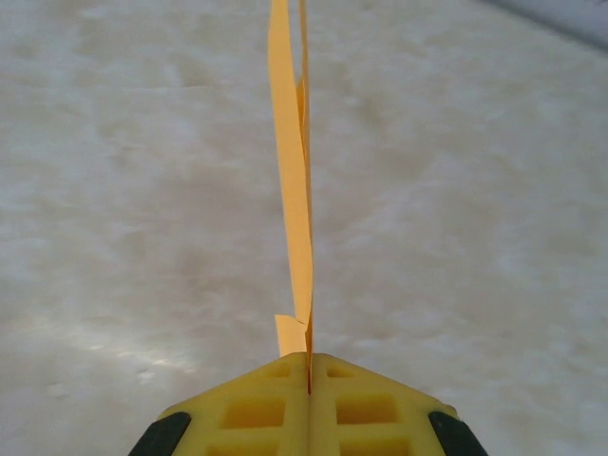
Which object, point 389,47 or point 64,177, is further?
point 389,47

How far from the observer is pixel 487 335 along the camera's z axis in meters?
0.299

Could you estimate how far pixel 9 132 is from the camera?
272mm

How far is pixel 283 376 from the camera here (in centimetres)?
7.9

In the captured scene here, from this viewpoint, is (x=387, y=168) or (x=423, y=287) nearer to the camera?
(x=423, y=287)

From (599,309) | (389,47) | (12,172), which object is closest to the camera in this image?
(12,172)

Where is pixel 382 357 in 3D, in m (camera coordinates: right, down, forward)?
(0.058, 0.093, 0.275)

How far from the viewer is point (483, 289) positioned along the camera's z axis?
1.025ft

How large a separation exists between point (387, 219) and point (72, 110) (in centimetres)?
26.5

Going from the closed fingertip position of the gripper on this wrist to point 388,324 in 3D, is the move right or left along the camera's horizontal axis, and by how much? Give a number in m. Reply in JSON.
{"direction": "right", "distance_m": 0.063}

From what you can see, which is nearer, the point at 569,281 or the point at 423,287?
the point at 423,287

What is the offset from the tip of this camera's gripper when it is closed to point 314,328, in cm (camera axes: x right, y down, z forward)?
(0.7, 3.5, 17.9)

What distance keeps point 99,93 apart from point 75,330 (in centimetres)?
18.5

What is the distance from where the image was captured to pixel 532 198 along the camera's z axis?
35.8 cm

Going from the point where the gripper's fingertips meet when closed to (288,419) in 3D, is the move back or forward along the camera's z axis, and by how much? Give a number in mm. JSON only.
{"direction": "back", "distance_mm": 31}

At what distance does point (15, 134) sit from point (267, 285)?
0.217 meters

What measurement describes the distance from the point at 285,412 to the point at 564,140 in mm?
452

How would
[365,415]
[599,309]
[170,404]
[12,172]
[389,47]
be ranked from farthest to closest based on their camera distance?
[389,47]
[599,309]
[12,172]
[170,404]
[365,415]

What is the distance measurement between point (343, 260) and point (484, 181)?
16.6 cm

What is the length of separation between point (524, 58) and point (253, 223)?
0.378 metres

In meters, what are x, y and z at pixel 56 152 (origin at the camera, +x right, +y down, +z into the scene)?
(-0.184, -0.059, 0.275)

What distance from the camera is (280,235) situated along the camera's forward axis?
29.0 centimetres

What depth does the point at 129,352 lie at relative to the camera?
24.1 cm

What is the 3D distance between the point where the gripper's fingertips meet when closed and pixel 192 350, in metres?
0.179

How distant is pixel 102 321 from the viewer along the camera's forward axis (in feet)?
0.799

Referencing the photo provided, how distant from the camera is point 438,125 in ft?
1.190

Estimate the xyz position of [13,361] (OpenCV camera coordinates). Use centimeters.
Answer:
(-17.8, 7.9, 22.6)
